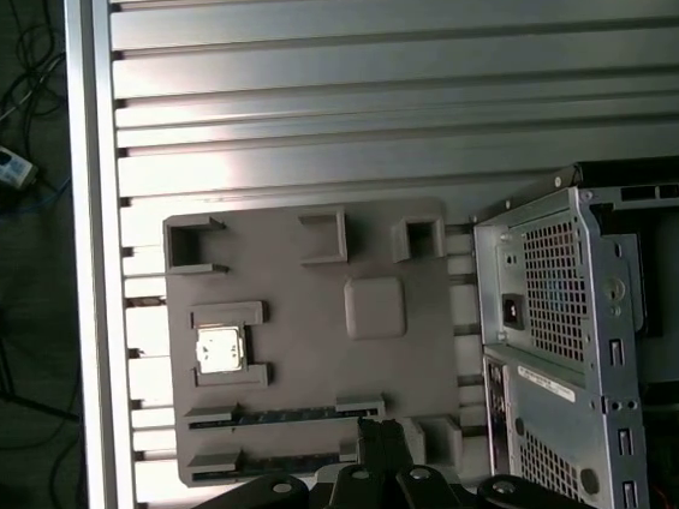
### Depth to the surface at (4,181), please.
120.3 centimetres

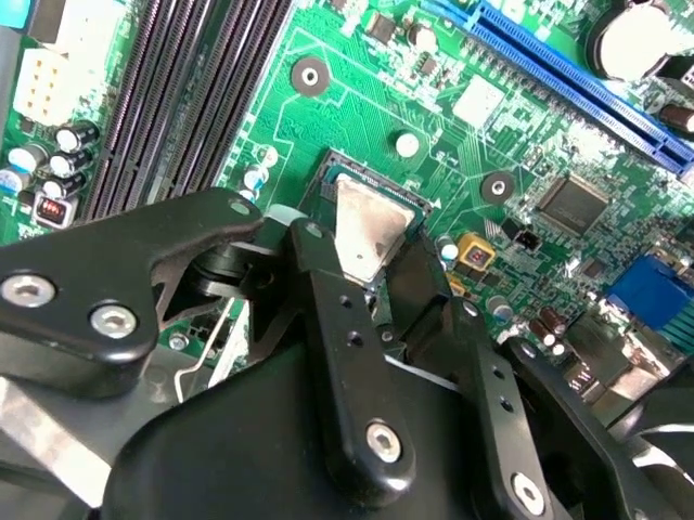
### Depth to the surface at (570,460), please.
9.5 centimetres

